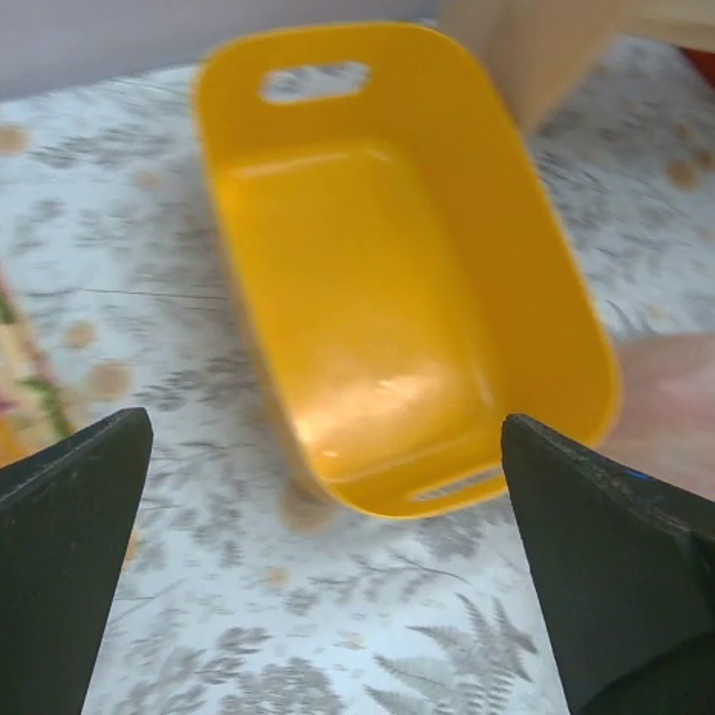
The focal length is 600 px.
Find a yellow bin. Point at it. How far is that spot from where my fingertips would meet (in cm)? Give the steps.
Where the fingertips would meet: at (323, 425), depth ≈ 14.9 cm
Yellow bin: at (414, 294), depth ≈ 47.9 cm
Ahead = object depth − fingertip depth = 47.9 − 14.9 = 33.0 cm
Right of the fingertips ≈ 6.9 cm
Down from the fingertips ≈ -6.4 cm
Total distance = √(ahead² + right² + down²) = √(33.0² + 6.9² + (-6.4)²) = 34.3 cm
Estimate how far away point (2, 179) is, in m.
0.435
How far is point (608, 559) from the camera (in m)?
0.093
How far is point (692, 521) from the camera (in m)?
0.081
